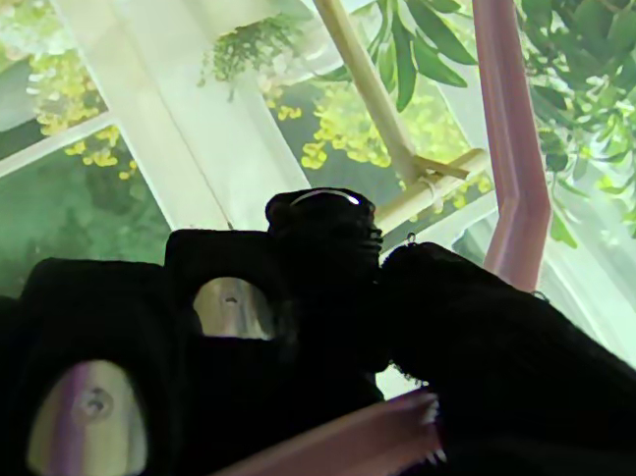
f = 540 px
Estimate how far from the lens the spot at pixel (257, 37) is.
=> approximately 48.8 cm
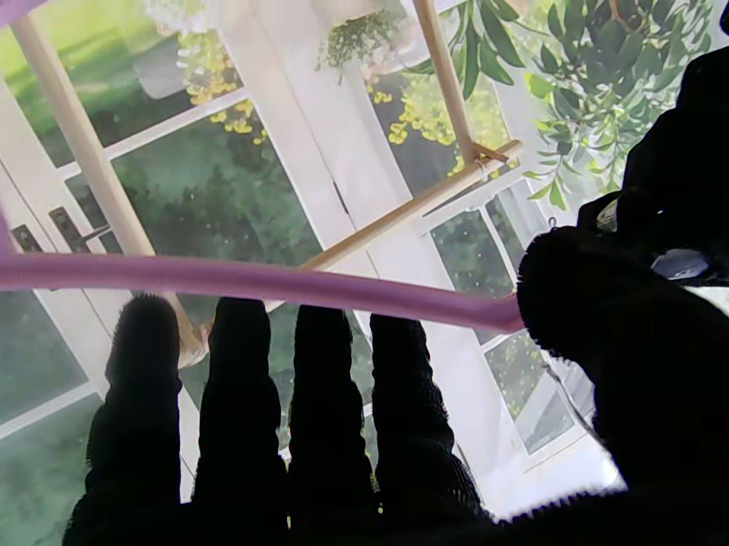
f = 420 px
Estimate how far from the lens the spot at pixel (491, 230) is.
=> approximately 59.6 cm
